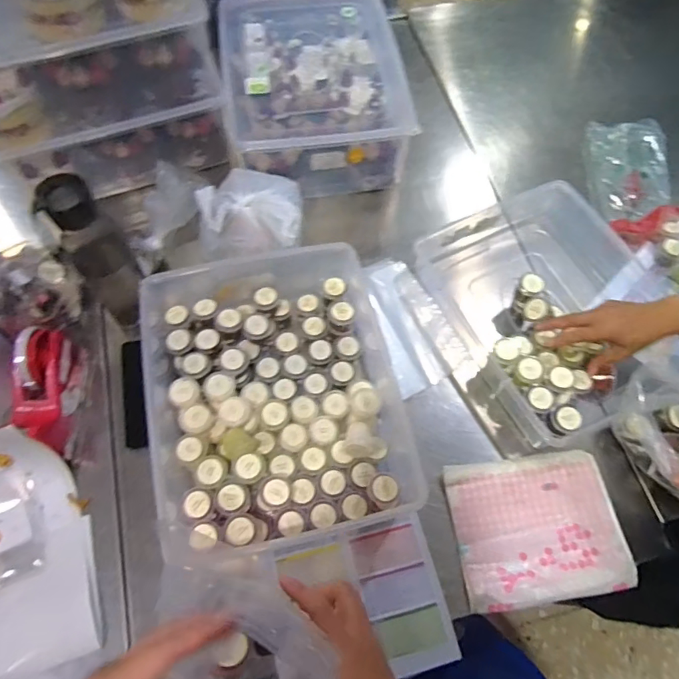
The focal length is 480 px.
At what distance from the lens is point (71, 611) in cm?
53.8

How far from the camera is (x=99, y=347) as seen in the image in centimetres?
70.1

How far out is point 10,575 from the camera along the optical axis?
21.01 inches

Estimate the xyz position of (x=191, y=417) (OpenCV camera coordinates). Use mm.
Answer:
(-183, 97, 591)

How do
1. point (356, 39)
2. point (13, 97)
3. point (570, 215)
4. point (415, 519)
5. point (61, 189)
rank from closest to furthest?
1. point (61, 189)
2. point (415, 519)
3. point (13, 97)
4. point (570, 215)
5. point (356, 39)

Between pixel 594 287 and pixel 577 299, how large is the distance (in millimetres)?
34

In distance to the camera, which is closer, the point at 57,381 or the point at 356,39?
the point at 57,381

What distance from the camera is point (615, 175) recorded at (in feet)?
2.82

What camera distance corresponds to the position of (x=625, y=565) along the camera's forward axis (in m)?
0.57

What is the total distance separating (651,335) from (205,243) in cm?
61.9

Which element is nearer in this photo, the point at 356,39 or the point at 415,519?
the point at 415,519

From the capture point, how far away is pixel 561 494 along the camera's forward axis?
612mm

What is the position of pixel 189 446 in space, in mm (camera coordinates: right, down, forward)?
(-181, 129, 569)

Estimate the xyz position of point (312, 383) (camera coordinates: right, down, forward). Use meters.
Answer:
(-0.037, 0.060, 0.647)

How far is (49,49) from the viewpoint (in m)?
0.64

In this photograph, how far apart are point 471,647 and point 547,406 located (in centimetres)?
48.7

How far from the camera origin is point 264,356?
67.6 centimetres

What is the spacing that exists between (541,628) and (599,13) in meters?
1.42

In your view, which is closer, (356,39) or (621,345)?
(621,345)

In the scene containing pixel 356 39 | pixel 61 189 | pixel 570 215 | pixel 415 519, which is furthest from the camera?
pixel 356 39

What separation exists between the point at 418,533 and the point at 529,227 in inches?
20.62

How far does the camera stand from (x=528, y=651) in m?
1.11

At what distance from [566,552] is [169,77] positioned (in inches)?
33.57
